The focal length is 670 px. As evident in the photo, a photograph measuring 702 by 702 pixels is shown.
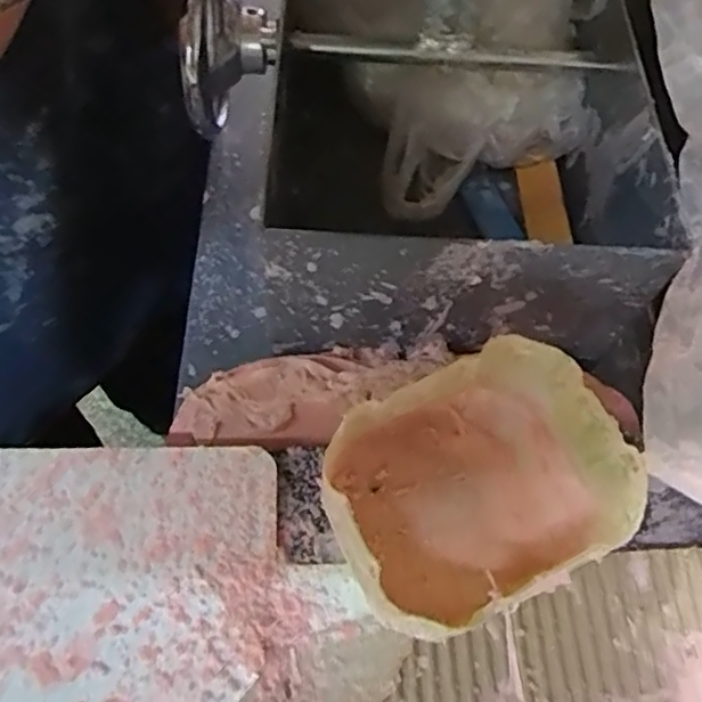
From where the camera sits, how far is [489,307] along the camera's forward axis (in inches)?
11.31

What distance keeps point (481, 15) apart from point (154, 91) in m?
0.291

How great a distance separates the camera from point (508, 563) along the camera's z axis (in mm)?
238

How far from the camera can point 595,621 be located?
0.246 m

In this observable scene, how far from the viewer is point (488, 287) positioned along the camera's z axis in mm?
273

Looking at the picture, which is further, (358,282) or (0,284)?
(0,284)

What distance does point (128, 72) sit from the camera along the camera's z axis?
51.1 cm

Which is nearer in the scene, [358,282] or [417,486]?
[417,486]

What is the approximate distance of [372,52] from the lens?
13.65 inches

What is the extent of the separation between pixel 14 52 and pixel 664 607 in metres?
0.451

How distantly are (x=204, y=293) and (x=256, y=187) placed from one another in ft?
0.256

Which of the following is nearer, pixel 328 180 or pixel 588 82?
pixel 588 82

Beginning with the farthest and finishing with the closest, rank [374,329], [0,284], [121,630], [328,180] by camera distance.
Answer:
[0,284] > [328,180] > [374,329] > [121,630]

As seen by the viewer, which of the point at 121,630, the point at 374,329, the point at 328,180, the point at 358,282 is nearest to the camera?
the point at 121,630

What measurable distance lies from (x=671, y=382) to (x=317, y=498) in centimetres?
13.5

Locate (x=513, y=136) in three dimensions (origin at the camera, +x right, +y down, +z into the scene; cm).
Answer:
(9.1, -12.0, 37.6)

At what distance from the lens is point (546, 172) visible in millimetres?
394

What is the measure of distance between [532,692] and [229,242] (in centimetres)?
26.0

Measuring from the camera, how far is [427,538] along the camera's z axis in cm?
23.8

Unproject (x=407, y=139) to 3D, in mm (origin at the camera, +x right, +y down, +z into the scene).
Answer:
(30, -112, 358)

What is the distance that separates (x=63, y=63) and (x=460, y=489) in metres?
0.370

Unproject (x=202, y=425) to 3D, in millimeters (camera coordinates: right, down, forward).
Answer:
(-63, 32, 286)

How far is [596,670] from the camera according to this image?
0.239 meters
